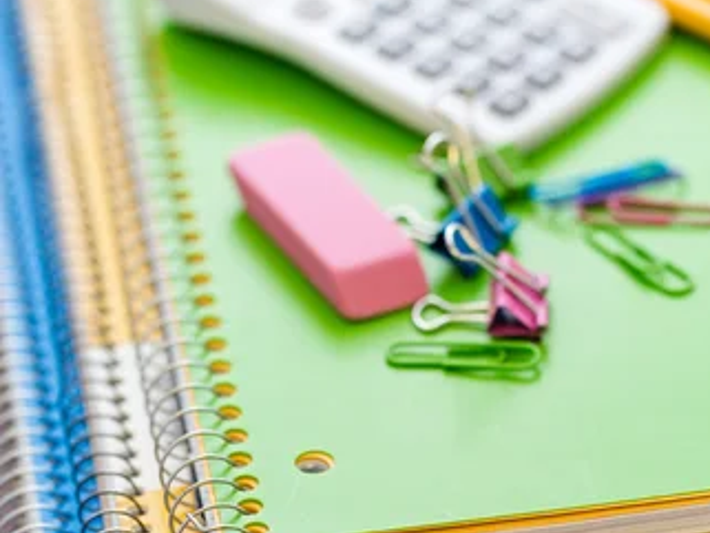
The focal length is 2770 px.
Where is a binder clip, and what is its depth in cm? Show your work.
Position in the image: (465, 197)
Edge pixels: (441, 131), (476, 273)
Apparent span = √((476 - 441)² + (273 - 131)²) = 146 px
True span ≈ 3.2 cm
Depth = focal length · true span / apparent span = 2770 · 3.2 / 146 = 60.7 cm
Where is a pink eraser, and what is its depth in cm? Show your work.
Position in the image: (328, 226)
Edge pixels: (251, 147), (405, 306)
Apparent span = √((405 - 251)² + (306 - 147)²) = 221 px
True span ≈ 4.7 cm
Depth = focal length · true span / apparent span = 2770 · 4.7 / 221 = 58.9 cm
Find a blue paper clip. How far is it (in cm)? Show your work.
Position in the image: (602, 184)
Edge pixels: (531, 197), (677, 169)
Apparent span = √((677 - 531)² + (197 - 169)²) = 149 px
True span ≈ 3.3 cm
Depth = focal length · true span / apparent span = 2770 · 3.3 / 149 = 61.3 cm
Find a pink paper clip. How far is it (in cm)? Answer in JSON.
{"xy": [655, 213], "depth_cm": 60.6}
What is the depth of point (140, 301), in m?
0.598
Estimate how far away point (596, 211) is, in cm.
61.1
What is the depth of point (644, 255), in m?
0.593
